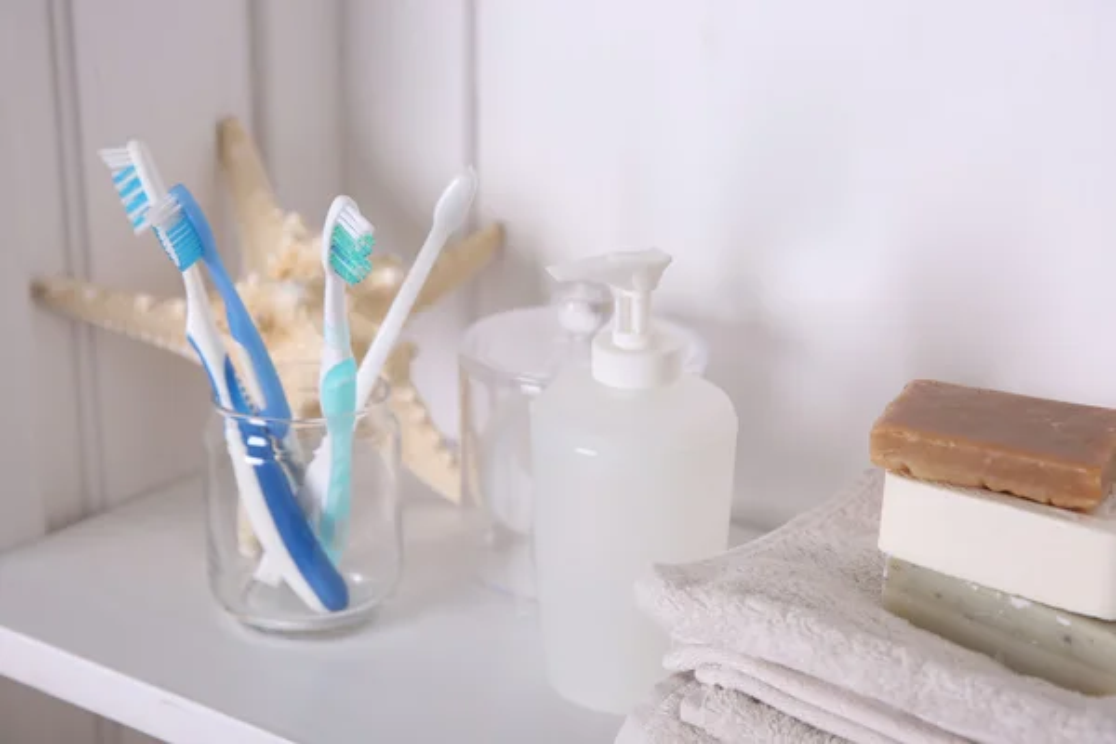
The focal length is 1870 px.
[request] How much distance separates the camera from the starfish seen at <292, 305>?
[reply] around 28.9 in
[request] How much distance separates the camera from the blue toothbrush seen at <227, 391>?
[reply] around 27.3 in
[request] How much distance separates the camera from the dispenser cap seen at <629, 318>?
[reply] around 25.5 in
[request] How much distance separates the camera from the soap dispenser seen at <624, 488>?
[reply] around 25.4 in
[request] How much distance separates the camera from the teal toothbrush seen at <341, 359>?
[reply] around 26.9 in
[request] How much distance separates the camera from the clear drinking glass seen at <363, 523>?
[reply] around 28.7 in
